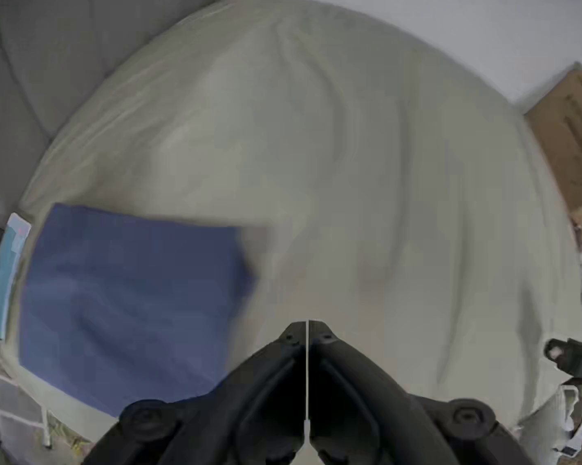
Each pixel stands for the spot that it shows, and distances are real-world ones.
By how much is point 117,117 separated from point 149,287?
0.832 feet

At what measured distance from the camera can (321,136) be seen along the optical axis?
296 mm

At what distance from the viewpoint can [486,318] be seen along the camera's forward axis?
249 mm

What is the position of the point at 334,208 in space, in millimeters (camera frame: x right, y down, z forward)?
(49, -27, 258)

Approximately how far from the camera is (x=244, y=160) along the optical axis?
259mm

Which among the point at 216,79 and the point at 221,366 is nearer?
the point at 221,366

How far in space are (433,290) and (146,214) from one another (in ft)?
1.118

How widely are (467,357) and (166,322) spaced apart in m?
0.359

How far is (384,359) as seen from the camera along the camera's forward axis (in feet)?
0.678

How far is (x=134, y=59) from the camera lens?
0.305 meters

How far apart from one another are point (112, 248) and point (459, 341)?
42.0 centimetres

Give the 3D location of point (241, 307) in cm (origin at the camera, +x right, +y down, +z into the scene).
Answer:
(-4.6, 6.8, 20.2)

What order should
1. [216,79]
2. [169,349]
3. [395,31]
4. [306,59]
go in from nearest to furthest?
[169,349], [216,79], [306,59], [395,31]

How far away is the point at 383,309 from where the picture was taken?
226 mm

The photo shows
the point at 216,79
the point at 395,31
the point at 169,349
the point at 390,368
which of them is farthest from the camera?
the point at 395,31

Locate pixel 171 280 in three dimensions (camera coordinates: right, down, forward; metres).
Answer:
(-0.111, 0.045, 0.197)

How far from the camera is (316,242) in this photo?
239 millimetres

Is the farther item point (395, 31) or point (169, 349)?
point (395, 31)

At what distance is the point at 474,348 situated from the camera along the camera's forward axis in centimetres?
22.8

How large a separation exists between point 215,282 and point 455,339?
0.965 feet

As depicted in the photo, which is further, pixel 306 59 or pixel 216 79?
pixel 306 59

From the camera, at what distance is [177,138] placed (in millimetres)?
252

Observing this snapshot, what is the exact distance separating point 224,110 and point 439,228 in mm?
342
